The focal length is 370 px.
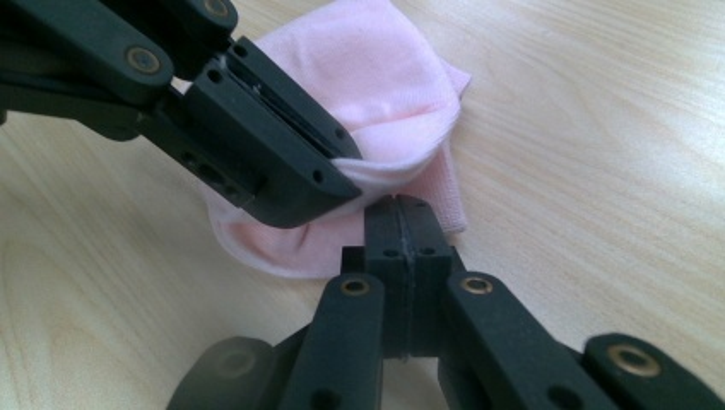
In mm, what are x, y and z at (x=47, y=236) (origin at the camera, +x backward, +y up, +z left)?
(-127, -11, 109)

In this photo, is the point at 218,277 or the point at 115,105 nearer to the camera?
the point at 115,105

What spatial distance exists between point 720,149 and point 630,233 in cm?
5.0

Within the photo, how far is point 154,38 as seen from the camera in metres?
0.082

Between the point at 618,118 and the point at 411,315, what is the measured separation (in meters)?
0.116

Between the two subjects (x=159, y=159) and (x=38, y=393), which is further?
(x=159, y=159)

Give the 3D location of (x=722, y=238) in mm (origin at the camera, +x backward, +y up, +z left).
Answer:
(-107, -10, -105)

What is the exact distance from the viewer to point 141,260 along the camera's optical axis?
0.391 ft

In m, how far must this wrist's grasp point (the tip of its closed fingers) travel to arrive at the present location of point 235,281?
0.050

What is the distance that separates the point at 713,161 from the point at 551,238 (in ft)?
0.210

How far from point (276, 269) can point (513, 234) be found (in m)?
0.073

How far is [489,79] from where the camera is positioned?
0.491ft

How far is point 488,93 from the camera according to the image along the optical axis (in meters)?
0.146

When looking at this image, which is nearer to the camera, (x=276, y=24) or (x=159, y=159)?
(x=159, y=159)

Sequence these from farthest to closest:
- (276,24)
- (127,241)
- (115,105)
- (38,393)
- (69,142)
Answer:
(276,24) > (69,142) > (127,241) > (38,393) > (115,105)

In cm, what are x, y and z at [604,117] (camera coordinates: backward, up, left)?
(-13.5, 3.2, -8.9)

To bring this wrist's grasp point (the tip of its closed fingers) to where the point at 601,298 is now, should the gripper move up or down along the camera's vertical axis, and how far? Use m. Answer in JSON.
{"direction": "down", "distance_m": 0.019}

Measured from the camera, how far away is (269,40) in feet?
0.411

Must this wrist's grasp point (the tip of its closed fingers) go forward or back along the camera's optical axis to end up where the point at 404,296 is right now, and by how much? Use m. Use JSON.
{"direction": "back", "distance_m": 0.041}

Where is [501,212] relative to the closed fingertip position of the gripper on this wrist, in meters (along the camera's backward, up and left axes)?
(-0.005, 0.004, -0.035)

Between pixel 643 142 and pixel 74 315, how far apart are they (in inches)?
7.60

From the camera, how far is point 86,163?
14.4cm

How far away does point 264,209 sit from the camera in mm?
84

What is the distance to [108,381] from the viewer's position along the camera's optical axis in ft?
0.328

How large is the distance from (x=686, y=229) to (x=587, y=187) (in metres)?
0.029

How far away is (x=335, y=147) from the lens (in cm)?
9.0

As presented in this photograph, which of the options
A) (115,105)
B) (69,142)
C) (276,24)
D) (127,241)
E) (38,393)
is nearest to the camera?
(115,105)
